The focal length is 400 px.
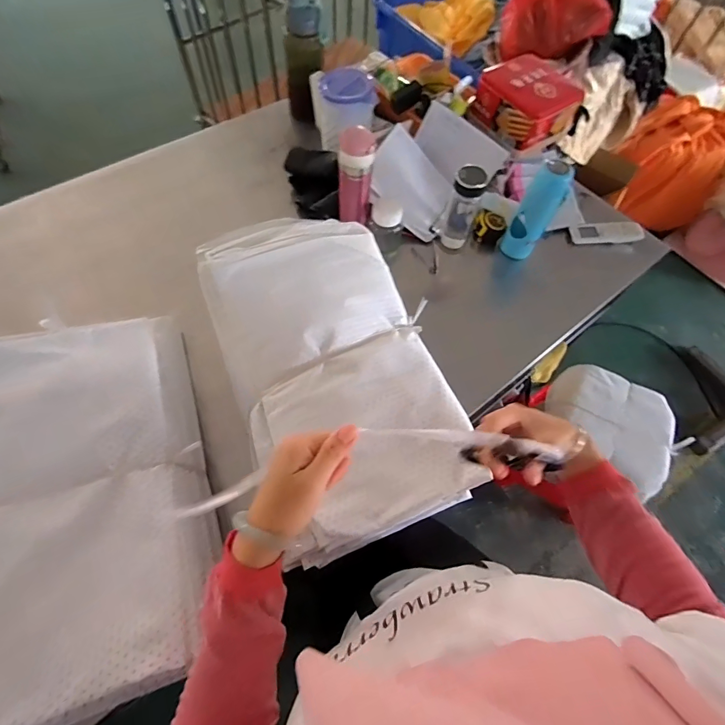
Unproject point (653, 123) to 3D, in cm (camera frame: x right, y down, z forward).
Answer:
(118.6, -97.1, 163.5)

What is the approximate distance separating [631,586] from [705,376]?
5.476 ft

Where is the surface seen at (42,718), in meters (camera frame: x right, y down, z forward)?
(-0.300, 0.335, 0.377)

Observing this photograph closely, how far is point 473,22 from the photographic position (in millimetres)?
1354

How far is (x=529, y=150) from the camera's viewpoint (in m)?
0.977

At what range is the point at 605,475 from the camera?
42.9 cm

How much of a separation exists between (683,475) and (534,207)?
1252 millimetres

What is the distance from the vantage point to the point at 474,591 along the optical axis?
1.010ft

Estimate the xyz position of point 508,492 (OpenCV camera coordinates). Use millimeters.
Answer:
(497, 442, 1365)

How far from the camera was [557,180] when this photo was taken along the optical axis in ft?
2.441

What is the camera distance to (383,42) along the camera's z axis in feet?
5.027

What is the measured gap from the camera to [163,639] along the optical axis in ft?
1.370

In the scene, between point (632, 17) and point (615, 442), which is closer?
point (615, 442)

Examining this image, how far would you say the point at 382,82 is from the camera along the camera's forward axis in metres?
1.048

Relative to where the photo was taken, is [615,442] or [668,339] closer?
[615,442]

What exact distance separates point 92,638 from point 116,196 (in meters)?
0.850

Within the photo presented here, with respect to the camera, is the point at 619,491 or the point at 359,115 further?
the point at 359,115

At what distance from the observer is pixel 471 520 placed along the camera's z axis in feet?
4.556

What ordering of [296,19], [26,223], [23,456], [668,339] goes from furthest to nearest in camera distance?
[668,339], [296,19], [26,223], [23,456]

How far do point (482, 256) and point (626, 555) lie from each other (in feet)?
2.348

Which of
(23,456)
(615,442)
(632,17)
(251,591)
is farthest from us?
(632,17)

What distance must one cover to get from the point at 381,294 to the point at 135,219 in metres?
0.645

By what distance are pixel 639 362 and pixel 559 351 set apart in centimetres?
83.7
